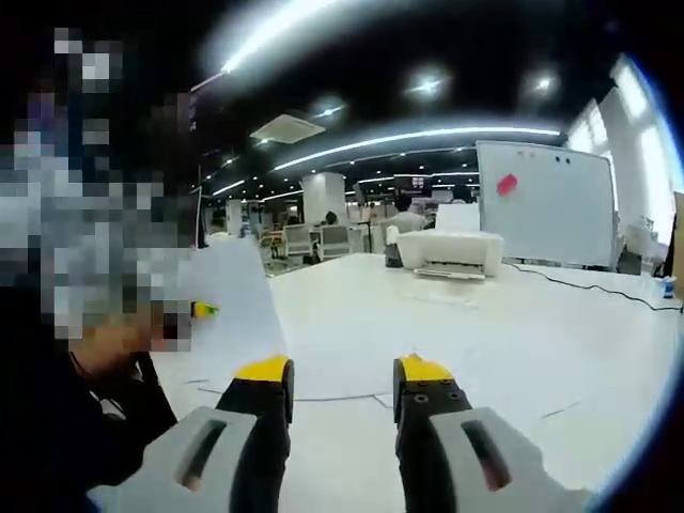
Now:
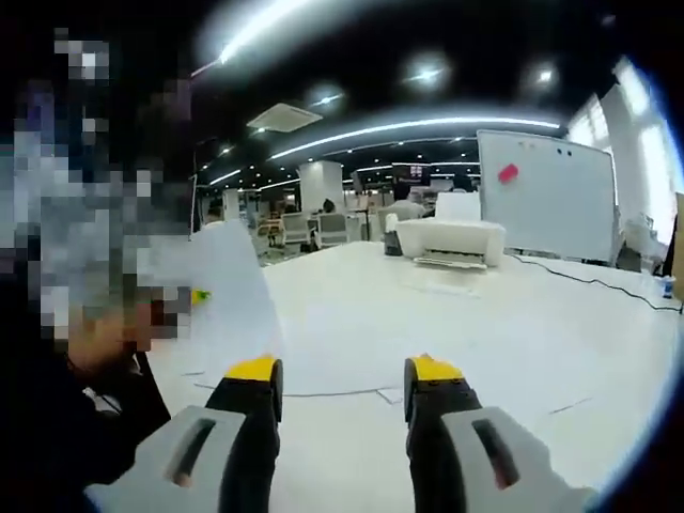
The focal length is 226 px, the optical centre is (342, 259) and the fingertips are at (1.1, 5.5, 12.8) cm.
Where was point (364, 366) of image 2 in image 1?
[362, 373]
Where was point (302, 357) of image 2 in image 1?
[305, 365]
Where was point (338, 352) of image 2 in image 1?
[338, 359]
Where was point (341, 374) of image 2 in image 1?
[340, 380]
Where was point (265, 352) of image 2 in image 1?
[275, 354]
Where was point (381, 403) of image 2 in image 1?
[377, 408]
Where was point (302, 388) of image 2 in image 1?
[305, 394]
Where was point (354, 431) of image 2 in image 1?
[351, 434]
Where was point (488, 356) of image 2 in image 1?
[485, 363]
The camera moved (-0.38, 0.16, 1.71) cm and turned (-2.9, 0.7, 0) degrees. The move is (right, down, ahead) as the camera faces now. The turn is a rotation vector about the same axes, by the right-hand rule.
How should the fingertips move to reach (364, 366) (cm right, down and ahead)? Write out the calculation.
In image 1: (362, 373)
Lens distortion: small
With the camera's turn undone = (362, 373) rotated by (2.9, -0.7, 0) degrees = (359, 359)
Shift in y = 359 - 366 = -7 px, too small to triangulate
Depth ≈ 28.6 cm
Right of the camera ≈ 3.0 cm
Down from the camera ≈ 14.8 cm
Offset = (right, down, depth) - fingertips = (3.0, 14.8, 28.6) - (1.1, 5.5, 12.8) = (1.9, 9.3, 15.8) cm
Between the fingers? no
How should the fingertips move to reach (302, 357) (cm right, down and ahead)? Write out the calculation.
In image 1: (305, 365)
Lens distortion: small
With the camera's turn undone = (305, 365) rotated by (2.9, -0.7, 0) degrees = (303, 352)
Shift in y = 352 - 357 = -5 px, too small to triangulate
Depth ≈ 31.2 cm
Right of the camera ≈ -6.0 cm
Down from the camera ≈ 14.7 cm
Offset = (right, down, depth) - fingertips = (-6.0, 14.7, 31.2) - (1.1, 5.5, 12.8) = (-7.1, 9.2, 18.4) cm
Between the fingers? no
